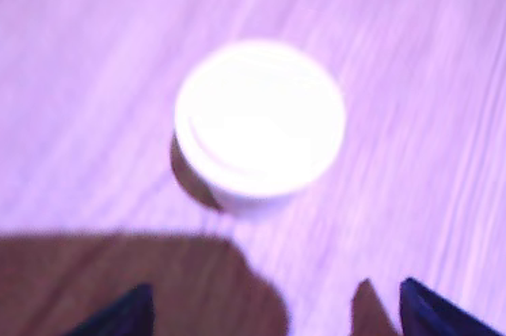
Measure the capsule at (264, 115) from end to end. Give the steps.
Actual span ≈ 3.8 cm
Opposite edges: (191, 171), (326, 70)
Span in pixels = √((326 - 191)² + (171 - 70)²) = 169 px
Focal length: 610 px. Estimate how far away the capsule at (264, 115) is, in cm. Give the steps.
Distance = focal length · actual span / span in pixels = 610 · 3.8 / 169 = 13.7 cm
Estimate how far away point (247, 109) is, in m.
0.133
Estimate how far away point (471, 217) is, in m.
0.167
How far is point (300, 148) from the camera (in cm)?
13.1
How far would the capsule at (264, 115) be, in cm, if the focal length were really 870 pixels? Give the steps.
Distance = focal length · actual span / span in pixels = 870 · 3.8 / 169 = 19.6 cm
